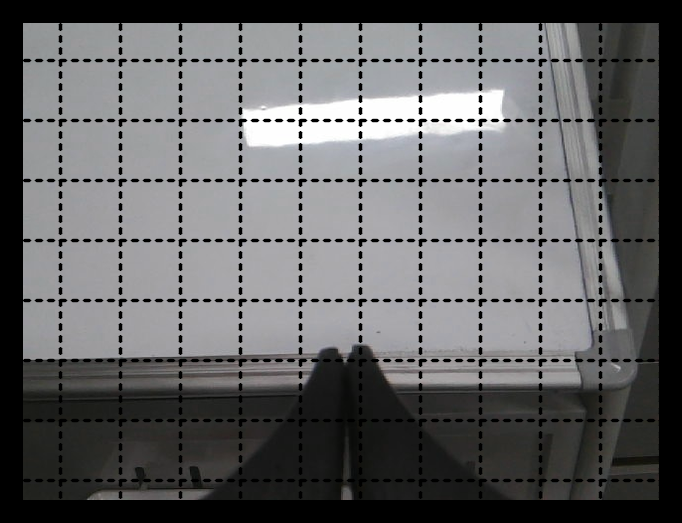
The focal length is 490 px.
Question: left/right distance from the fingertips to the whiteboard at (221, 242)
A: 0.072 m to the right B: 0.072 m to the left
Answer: B

